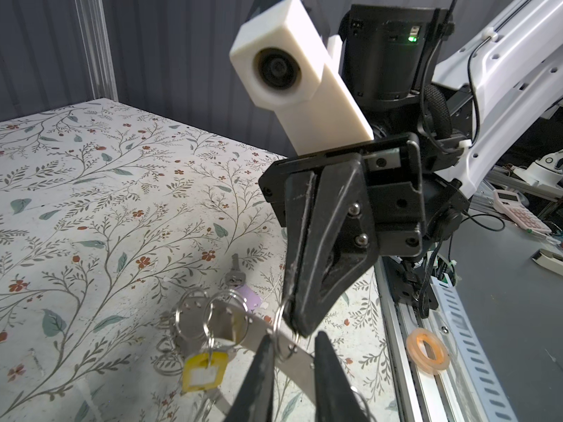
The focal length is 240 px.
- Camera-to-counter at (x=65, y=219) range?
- 32.6 cm.
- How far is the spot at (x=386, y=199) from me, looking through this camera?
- 14.5 cm.
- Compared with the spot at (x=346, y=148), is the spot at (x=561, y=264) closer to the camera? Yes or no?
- No.
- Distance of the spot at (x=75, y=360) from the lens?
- 21.4 cm.
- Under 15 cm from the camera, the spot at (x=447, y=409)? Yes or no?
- No.
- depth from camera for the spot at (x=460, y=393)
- 25.8 cm.
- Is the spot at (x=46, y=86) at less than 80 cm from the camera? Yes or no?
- Yes.
